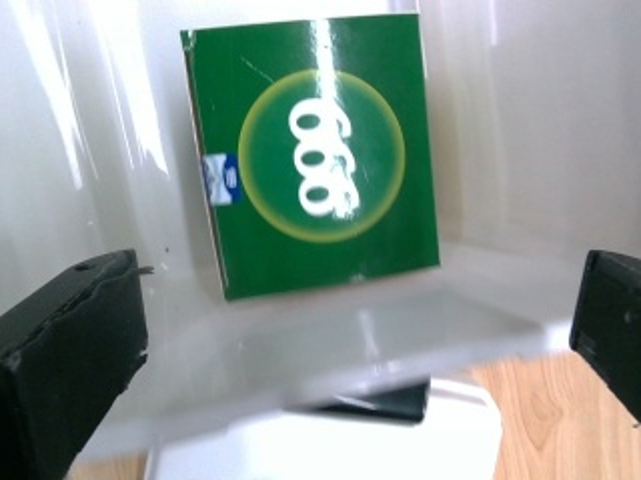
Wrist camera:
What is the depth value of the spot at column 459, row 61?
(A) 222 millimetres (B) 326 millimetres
(A) 222 millimetres

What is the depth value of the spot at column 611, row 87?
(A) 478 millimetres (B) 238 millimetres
(B) 238 millimetres

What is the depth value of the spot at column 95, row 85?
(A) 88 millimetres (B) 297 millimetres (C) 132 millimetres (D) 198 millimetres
(D) 198 millimetres

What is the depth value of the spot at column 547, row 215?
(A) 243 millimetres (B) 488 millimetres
(A) 243 millimetres

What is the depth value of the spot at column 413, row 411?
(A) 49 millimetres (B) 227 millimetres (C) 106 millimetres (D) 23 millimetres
(B) 227 millimetres

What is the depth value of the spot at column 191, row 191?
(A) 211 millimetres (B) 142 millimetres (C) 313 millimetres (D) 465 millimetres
(A) 211 millimetres

